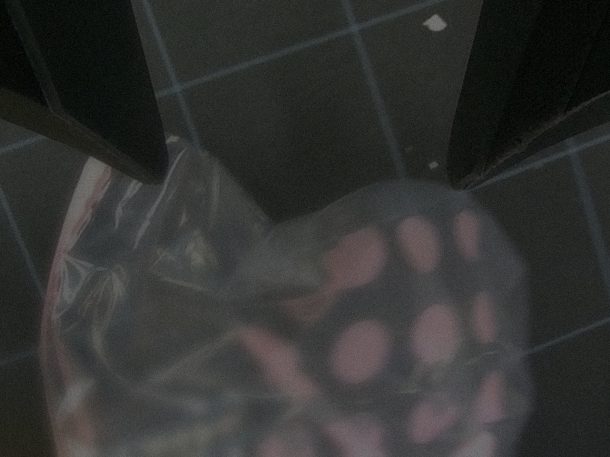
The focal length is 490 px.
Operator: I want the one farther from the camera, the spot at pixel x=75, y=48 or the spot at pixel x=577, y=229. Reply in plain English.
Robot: It would be the spot at pixel x=577, y=229.
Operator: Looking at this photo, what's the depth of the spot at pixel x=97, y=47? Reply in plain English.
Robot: That's 10.1 centimetres.
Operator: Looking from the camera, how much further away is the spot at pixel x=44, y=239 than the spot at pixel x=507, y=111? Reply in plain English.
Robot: I'd say 15.4 centimetres.
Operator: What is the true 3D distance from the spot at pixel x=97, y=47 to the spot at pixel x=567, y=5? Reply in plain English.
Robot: Estimated: 9.0 centimetres.
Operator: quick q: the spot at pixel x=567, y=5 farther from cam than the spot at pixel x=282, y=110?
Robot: no
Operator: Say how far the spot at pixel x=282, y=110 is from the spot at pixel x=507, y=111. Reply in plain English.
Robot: It's about 17.8 centimetres.
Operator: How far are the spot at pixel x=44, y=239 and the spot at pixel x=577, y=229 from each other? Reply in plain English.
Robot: Roughly 31.0 centimetres in a straight line.
